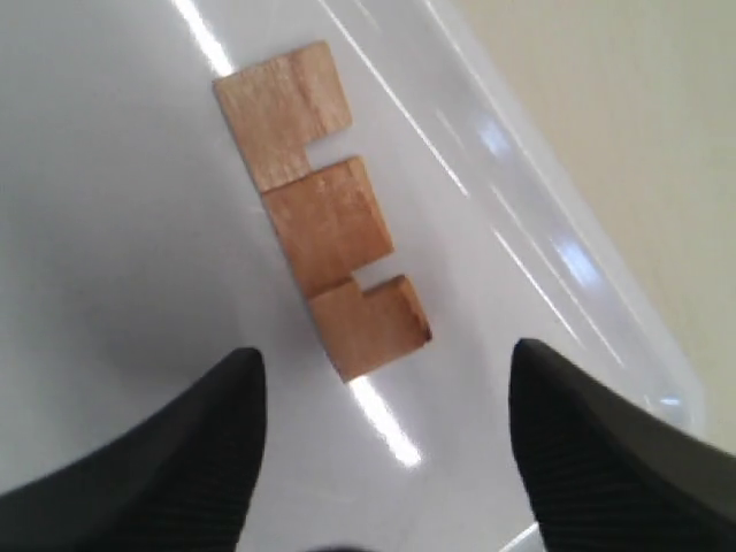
(1) is the camera less than 0.3 metres away from point (75, 377)
Answer yes or no.
Solution: Yes.
(2) Find the real distance, not the image one, between point (124, 288) and point (392, 445).
Solution: Somewhere around 0.080 metres.
(3) If I'm looking through this camera, how far away is point (32, 230)?
Solution: 0.119 metres, roughly.
(4) What is the distance between the camera and point (392, 445)?
Solution: 0.154 metres from the camera.
